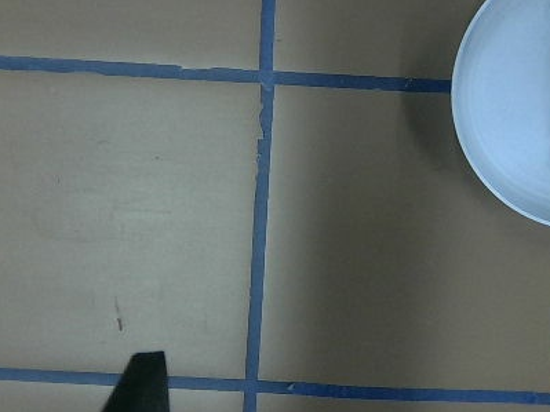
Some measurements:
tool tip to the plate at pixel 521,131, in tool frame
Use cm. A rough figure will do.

right 14 centimeters / up 2 centimeters / forward 32 centimeters

